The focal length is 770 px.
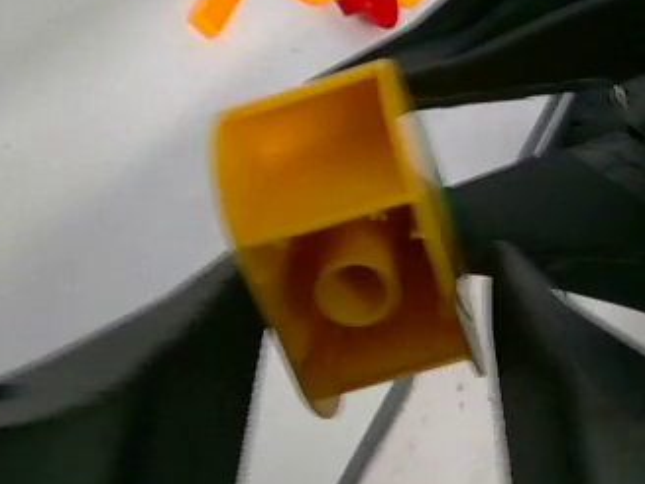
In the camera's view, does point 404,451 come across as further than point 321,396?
Yes

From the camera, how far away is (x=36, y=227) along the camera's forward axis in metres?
0.358

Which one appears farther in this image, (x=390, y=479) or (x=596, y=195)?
(x=390, y=479)

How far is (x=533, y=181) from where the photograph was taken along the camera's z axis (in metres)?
0.179

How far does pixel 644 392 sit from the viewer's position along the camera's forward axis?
0.249 feet

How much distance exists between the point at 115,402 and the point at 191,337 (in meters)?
0.023

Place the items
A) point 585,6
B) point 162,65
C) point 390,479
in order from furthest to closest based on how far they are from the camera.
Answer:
point 390,479, point 162,65, point 585,6

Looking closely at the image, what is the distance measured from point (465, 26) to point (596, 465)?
116 millimetres

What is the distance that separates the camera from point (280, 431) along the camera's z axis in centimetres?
43.8

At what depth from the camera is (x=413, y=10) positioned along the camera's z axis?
21.39 inches

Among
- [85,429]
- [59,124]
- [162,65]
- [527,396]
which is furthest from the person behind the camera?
[162,65]

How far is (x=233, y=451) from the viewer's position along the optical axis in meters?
0.124

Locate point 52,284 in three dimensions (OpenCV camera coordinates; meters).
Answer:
(-0.120, 0.018, 0.361)

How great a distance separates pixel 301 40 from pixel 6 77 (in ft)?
0.594

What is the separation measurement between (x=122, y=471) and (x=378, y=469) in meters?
0.419

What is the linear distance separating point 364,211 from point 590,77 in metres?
0.047

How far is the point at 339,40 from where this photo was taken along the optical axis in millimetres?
492

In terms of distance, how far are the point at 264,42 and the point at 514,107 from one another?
0.845 ft

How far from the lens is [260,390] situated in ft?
1.418

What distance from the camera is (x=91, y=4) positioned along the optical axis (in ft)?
1.254

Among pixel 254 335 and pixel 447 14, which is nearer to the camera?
pixel 254 335

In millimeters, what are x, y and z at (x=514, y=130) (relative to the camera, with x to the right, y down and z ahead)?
(158, -91, 617)

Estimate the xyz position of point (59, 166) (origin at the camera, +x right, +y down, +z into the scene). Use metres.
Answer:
(-0.120, -0.036, 0.367)
